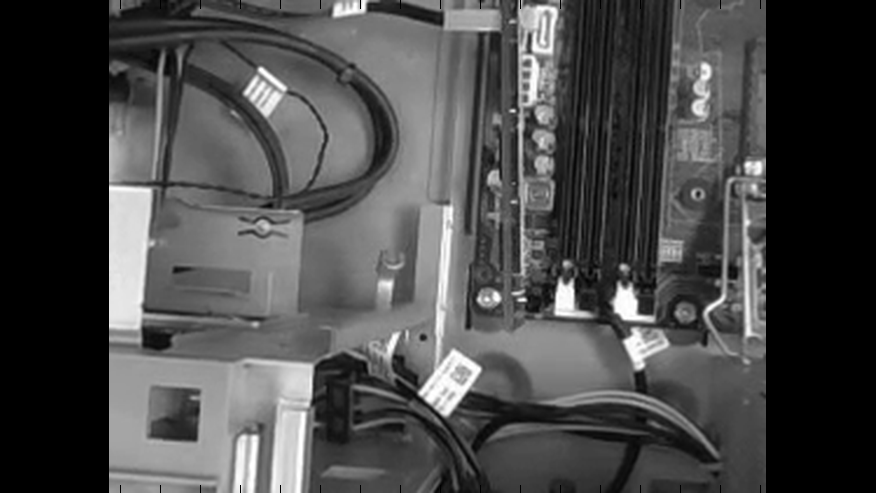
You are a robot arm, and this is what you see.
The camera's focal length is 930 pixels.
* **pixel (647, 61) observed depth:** 33 centimeters
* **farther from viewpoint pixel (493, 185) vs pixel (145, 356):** pixel (493, 185)
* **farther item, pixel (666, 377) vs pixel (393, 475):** pixel (666, 377)
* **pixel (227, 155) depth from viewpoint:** 36 centimeters
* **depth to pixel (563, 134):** 33 centimeters
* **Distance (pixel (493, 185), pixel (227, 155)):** 10 centimeters
